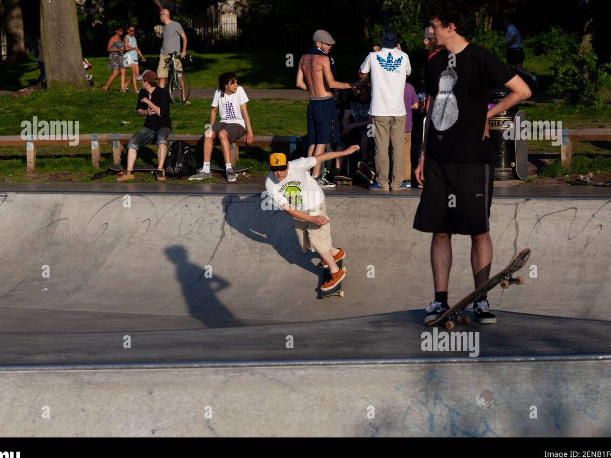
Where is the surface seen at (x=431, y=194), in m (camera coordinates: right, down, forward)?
(0.80, -0.22, 5.35)

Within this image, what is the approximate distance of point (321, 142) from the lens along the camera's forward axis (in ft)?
35.6

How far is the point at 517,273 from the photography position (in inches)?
334

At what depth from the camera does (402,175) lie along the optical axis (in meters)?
10.5

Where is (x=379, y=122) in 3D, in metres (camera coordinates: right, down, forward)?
(0.89, -1.28, 10.13)

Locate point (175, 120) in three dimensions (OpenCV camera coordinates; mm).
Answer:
(-2362, -1969, 15260)

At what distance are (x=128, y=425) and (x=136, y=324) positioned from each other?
10.7 ft

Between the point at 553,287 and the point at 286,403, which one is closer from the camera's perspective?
the point at 286,403

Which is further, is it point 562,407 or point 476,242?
point 476,242

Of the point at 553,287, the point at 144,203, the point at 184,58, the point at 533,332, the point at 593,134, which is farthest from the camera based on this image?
the point at 184,58

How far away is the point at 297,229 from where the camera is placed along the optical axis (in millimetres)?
8156

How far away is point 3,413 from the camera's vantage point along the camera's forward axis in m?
4.48

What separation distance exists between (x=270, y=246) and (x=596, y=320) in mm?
4125

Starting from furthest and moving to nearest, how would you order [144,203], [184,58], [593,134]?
[184,58]
[593,134]
[144,203]

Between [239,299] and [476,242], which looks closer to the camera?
[476,242]

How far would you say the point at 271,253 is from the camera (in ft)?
29.3

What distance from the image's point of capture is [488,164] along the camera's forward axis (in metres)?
5.32

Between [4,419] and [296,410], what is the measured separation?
5.10ft

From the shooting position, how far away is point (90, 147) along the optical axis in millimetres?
14666

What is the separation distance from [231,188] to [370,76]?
7.59 feet

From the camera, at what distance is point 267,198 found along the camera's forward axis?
30.5 ft

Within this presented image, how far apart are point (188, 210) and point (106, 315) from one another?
1954 millimetres

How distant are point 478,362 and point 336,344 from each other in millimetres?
922
